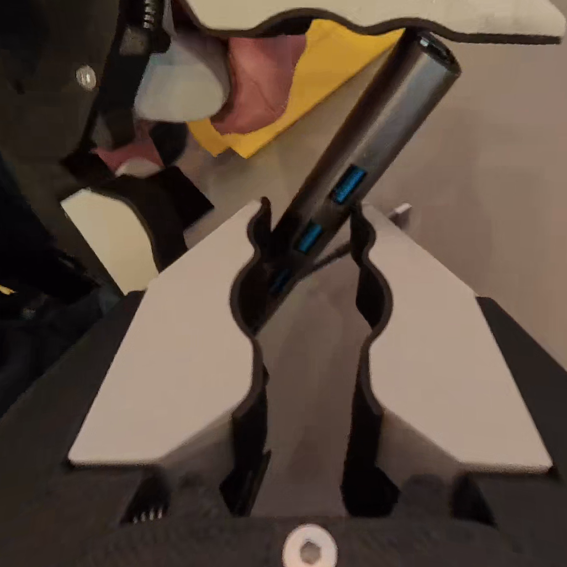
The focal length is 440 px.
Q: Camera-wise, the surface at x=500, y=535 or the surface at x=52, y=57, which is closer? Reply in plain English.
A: The surface at x=500, y=535, it seems.
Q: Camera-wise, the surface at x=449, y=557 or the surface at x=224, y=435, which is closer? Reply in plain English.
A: The surface at x=449, y=557, it seems.
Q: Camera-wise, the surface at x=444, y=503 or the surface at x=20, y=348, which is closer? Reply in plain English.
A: The surface at x=444, y=503, it seems.
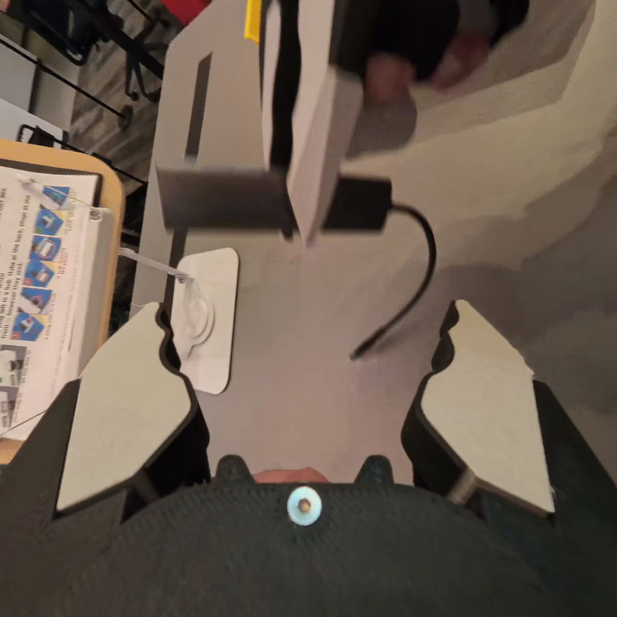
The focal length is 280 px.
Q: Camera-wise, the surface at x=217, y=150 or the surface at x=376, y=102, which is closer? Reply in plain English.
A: The surface at x=376, y=102, it seems.
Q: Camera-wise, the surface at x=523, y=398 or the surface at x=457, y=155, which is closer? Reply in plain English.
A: The surface at x=523, y=398, it seems.
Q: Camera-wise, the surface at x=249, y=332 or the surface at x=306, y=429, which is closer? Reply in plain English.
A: The surface at x=306, y=429, it seems.
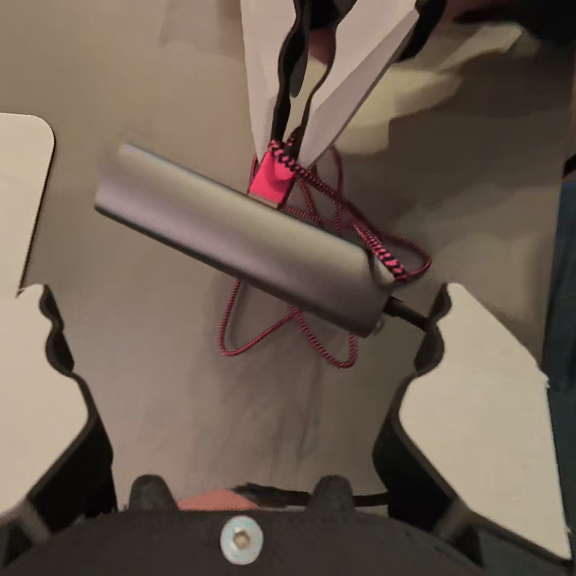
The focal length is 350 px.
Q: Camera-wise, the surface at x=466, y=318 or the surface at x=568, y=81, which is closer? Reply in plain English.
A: The surface at x=466, y=318, it seems.
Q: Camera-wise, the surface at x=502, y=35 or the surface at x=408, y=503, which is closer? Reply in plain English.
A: The surface at x=408, y=503, it seems.
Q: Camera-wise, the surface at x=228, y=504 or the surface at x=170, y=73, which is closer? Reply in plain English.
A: The surface at x=228, y=504, it seems.
